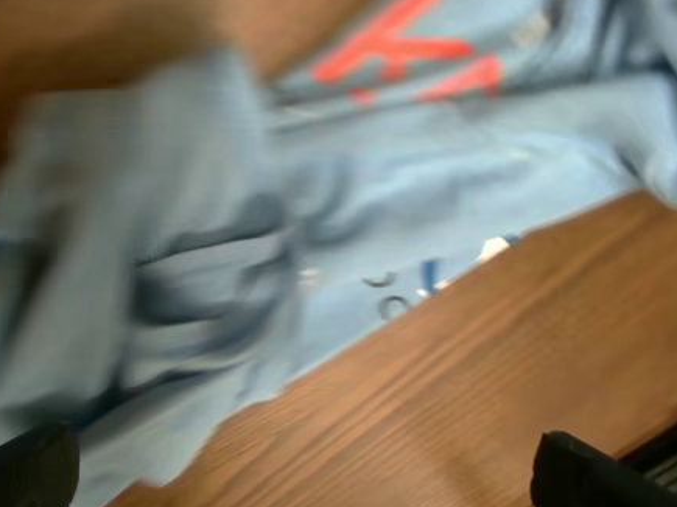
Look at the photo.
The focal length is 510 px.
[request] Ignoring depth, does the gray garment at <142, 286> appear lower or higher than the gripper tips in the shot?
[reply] The gray garment at <142, 286> is higher in the shot.
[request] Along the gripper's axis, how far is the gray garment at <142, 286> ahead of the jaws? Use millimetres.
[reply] About 92mm, forward only.
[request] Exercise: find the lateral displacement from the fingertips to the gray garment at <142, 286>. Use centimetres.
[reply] It's 6.0cm to the left.
